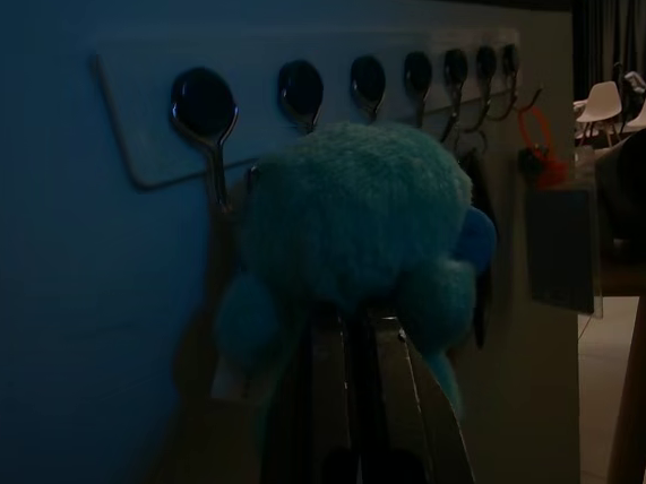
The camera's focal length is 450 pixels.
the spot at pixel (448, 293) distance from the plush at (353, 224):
1.1 in.
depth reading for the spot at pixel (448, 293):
4.2 in.
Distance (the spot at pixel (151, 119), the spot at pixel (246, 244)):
1.9 in.
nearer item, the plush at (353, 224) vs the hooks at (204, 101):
The plush.
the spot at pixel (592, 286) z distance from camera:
11.2 in.
